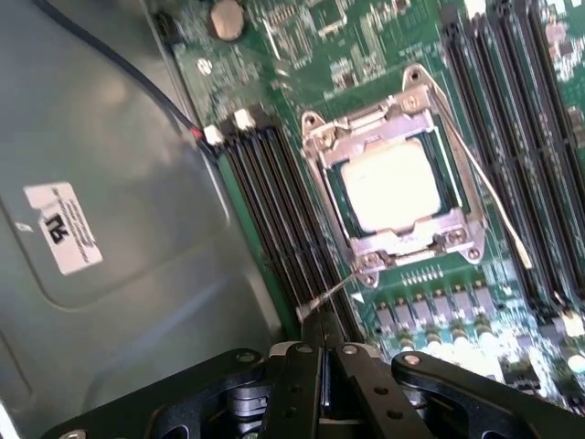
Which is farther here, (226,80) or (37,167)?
(226,80)

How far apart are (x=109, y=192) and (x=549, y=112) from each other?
192 mm

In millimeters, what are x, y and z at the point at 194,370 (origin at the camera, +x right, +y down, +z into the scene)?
(-26, 39, 96)

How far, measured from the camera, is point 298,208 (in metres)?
0.207

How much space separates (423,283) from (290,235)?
79 millimetres

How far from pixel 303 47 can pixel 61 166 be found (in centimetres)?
12.9

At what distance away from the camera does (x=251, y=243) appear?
0.222 meters

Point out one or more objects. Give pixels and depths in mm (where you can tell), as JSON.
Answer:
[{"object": "metal-framed socket", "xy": [361, 248], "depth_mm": 195}, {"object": "thin wire lever", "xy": [317, 301]}, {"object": "cpu", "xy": [393, 187], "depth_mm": 182}, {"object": "white label", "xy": [64, 230], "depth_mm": 120}]

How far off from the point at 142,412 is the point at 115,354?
54mm

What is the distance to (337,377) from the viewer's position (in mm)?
103

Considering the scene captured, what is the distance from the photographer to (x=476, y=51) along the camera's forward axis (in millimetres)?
160

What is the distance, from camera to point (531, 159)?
0.164 m

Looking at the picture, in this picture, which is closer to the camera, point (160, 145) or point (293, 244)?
point (160, 145)

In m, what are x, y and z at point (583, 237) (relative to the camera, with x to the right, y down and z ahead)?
(0.136, 0.006, 0.165)

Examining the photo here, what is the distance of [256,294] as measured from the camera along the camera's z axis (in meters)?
0.222

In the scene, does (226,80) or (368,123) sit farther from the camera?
(226,80)

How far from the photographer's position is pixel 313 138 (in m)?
0.192

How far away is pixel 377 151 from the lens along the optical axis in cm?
18.1
